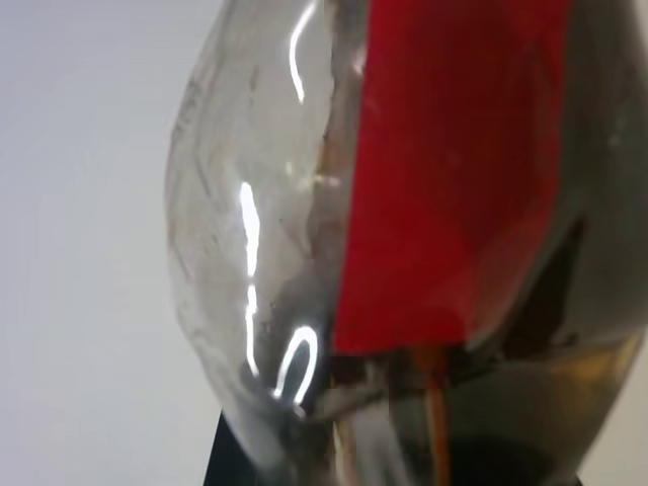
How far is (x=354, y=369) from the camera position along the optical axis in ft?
0.262

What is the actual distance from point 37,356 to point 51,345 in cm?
1.6

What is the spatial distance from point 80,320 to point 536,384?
380 mm

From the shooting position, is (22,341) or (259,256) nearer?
(259,256)

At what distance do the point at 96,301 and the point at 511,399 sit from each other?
1.233 feet

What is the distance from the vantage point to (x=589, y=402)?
15.6 centimetres

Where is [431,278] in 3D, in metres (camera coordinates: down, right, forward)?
(0.012, 0.040, 0.146)

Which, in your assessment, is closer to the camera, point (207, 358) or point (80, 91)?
point (207, 358)

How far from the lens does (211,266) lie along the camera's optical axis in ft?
0.637

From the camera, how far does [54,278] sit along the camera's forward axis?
0.369 m

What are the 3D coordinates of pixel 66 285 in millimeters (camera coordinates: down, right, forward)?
(36, -239, 368)

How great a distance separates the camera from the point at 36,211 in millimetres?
373

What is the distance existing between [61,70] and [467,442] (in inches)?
18.49

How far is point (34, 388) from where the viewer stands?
361 millimetres

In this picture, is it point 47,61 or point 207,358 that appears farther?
point 47,61

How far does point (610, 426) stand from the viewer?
0.260 m

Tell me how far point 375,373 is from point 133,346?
0.350m

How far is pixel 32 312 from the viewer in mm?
366

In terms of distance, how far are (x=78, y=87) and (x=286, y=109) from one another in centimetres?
30.0

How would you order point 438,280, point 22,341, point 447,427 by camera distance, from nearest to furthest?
point 447,427 → point 438,280 → point 22,341

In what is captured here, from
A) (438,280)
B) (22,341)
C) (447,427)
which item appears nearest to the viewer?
(447,427)

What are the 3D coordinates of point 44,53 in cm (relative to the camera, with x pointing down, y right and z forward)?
(-19.0, -27.3, 38.4)

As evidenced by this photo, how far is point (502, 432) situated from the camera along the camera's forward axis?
0.242 feet
